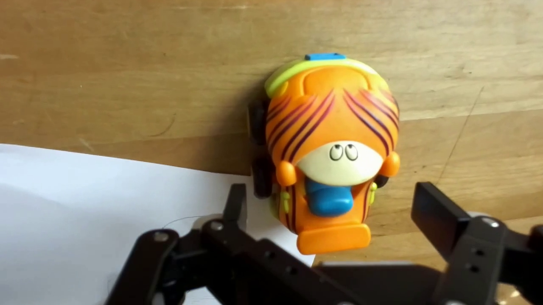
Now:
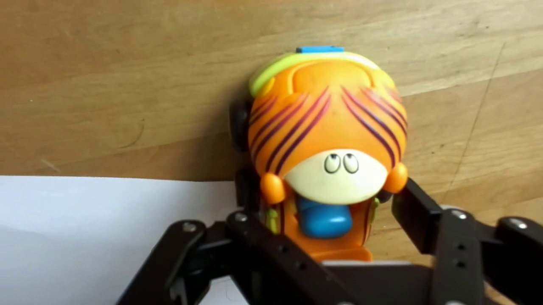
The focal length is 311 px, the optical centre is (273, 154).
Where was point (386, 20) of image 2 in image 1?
[390, 56]
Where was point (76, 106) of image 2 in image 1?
[119, 96]
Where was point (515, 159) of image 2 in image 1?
[483, 185]
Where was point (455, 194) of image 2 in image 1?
hidden
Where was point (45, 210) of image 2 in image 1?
[72, 183]
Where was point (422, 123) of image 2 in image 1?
[409, 145]
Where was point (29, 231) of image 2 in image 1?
[54, 201]
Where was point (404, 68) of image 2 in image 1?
[400, 98]
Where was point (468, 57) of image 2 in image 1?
[453, 95]
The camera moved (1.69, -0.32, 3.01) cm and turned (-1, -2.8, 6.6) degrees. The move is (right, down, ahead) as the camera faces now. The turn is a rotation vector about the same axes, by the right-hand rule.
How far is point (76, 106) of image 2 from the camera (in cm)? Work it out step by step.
In image 1: (119, 96)
Lens distortion: small
Corrected for the turn = (119, 96) rotated by (1, 2.8, -6.6) degrees = (131, 109)
Disparity in x = 131 − 76 = 55 px
Pixels from centre = 131 − 273 = -142 px
Depth = (focal length × move right − pixels from centre × move ahead) / disparity = (311 × 1.69 − (-142) × 3.01) / 55 = (525.59 − (-427.42)) / 55 = 953.01 / 55 = 17.3 cm
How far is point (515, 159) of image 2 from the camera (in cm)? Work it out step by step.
In image 1: (483, 185)
Lens distortion: small
Corrected for the turn = (483, 185) rotated by (1, 2.8, -6.6) degrees = (508, 154)
Disparity in x = 508 − 515 = -7 px, too small to triangulate
Depth ≈ 23.2 cm
